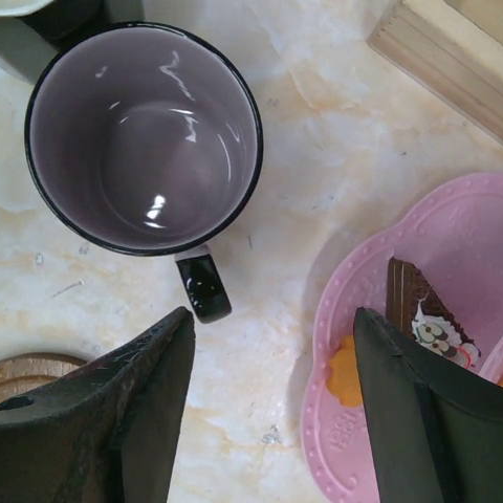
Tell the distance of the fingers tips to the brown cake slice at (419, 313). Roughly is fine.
Distance is 5 inches.
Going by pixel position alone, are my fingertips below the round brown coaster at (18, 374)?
No.
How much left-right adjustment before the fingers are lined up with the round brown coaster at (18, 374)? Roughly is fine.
About 5 inches to the left, I think.
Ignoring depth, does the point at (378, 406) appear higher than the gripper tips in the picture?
No.
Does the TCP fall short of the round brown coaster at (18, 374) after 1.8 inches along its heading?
No
